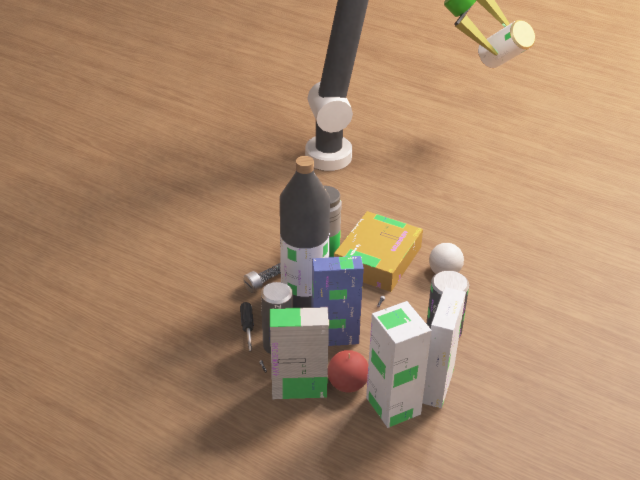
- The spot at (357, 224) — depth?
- The spot at (357, 224) has a depth from the camera of 6.1 ft.
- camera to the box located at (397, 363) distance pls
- The estimated depth of the box located at (397, 363) from the camera is 4.7 ft.
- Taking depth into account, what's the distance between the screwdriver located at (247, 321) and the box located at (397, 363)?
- Between the screwdriver located at (247, 321) and the box located at (397, 363), the distance is 1.2 ft.
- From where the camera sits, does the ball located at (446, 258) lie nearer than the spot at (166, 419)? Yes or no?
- no
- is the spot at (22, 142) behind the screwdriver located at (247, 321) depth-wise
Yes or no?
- yes
